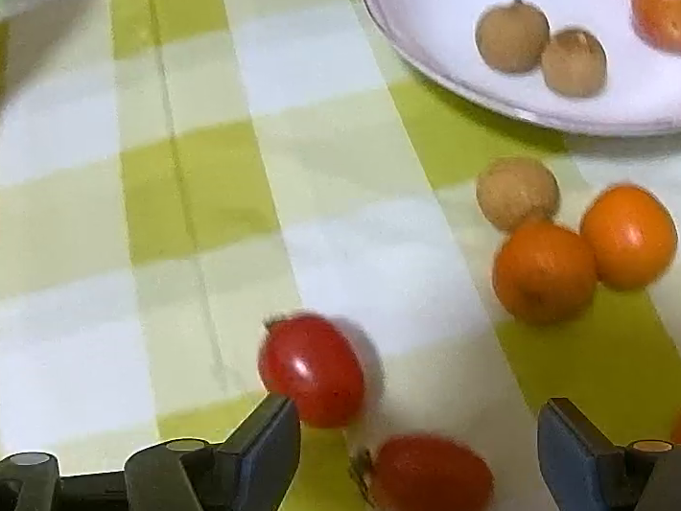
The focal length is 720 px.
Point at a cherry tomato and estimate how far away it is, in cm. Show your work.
Pixel: (431, 478)
Edges: (370, 480), (493, 480)
Apparent size = 493 - 370 = 123 px
True size ~ 3.4 cm
Depth = focal length * true size / apparent size = 720 * 3.4 / 123 = 19.9 cm
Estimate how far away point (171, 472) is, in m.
0.095
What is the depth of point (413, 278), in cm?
24.4
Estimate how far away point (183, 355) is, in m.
0.225
